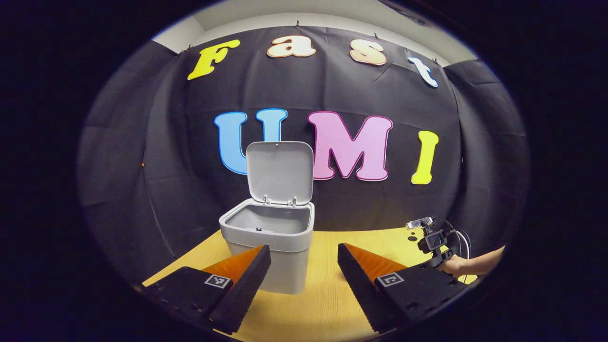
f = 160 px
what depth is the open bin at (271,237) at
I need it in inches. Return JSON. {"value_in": 10.2}
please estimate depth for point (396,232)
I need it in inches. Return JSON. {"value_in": 26.4}
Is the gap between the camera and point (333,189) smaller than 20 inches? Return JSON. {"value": false}
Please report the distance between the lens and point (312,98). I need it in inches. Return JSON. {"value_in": 21.3}
